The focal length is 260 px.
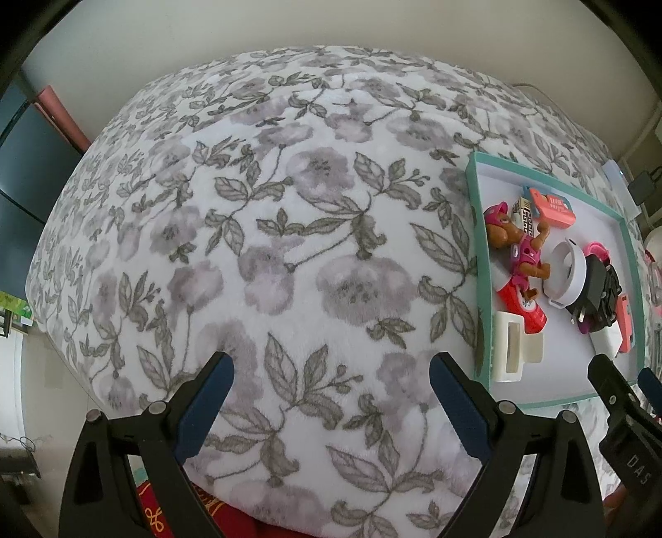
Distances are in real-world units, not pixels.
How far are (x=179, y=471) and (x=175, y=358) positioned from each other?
0.182 m

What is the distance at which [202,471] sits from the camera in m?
0.156

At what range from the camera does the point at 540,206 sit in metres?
0.180

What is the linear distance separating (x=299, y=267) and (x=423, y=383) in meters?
0.133

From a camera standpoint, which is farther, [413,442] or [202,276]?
[202,276]

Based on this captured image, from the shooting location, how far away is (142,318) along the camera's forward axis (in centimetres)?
20.4

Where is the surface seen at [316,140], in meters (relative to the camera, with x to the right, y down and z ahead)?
(-0.015, -0.158, 0.248)

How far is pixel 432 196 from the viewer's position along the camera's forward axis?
0.216 m

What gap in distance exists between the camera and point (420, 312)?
0.187 metres

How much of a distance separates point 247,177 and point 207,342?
169 mm

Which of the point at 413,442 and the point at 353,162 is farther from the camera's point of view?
the point at 353,162

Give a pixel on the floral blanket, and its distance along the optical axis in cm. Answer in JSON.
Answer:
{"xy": [257, 248], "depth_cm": 21.4}

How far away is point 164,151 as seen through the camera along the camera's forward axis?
264 millimetres

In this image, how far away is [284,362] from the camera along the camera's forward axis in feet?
0.603

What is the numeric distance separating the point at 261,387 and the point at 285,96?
334 millimetres

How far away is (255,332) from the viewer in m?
0.192

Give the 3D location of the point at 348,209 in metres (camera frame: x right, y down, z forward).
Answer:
(0.016, -0.066, 0.218)

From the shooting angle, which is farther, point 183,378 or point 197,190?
point 197,190
